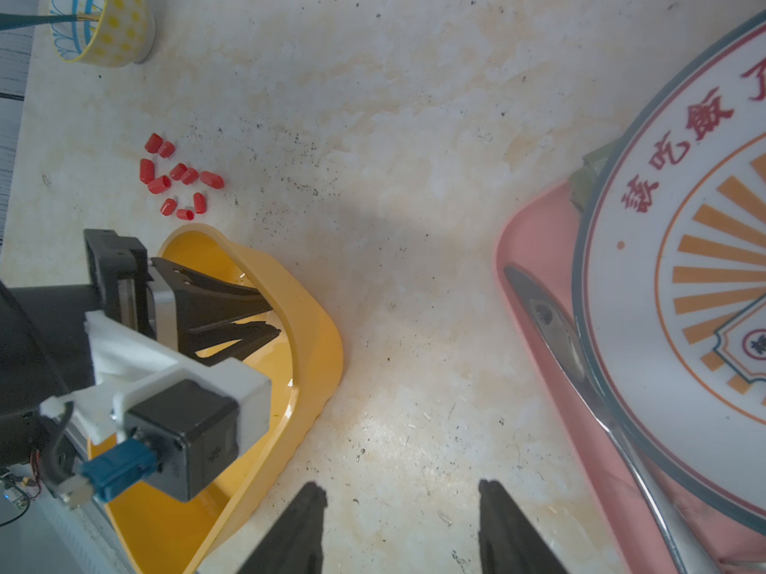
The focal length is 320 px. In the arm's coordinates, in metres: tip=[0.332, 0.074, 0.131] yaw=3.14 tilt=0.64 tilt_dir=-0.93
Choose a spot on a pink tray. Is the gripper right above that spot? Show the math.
Pink tray: pixel (535, 244)
Spot straight below the gripper: (483, 395)
Offset right in the image ≈ 0.032 m
Offset up in the image ≈ 0.087 m
Image right, in the arm's axes = (cos(yaw), sin(yaw)) = (cos(3.14), sin(3.14)) = (-1.000, 0.002)
Image up, in the arm's axes = (-sin(yaw), cos(yaw)) = (-0.002, -1.000)
Move = offset right × image right + offset up × image up = 0.032 × (-1.000, 0.002) + 0.087 × (-0.002, -1.000) = (-0.032, -0.087) m
New position = tip + move = (0.332, 0.074) + (-0.032, -0.087) = (0.300, -0.013) m
Distance to move = √((-0.032)² + (-0.087)²) = 0.093 m
Lined up (within 0.02 m)? 0.093 ≥ 0.02, so no
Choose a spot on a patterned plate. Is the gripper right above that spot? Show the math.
Patterned plate: pixel (721, 283)
Spot straight below the gripper: (483, 395)
Offset right in the image ≈ 0.110 m
Offset up in the image ≈ 0.061 m
Image right, in the arm's axes = (cos(yaw), sin(yaw)) = (cos(3.14), sin(3.14)) = (-1.000, 0.002)
Image up, in the arm's axes = (-sin(yaw), cos(yaw)) = (-0.002, -1.000)
Move = offset right × image right + offset up × image up = 0.110 × (-1.000, 0.002) + 0.061 × (-0.002, -1.000) = (-0.110, -0.061) m
New position = tip + move = (0.332, 0.074) + (-0.110, -0.061) = (0.222, 0.013) m
Distance to move = √((-0.110)² + (-0.061)²) = 0.126 m
Lined up (within 0.02 m)? 0.126 ≥ 0.02, so no
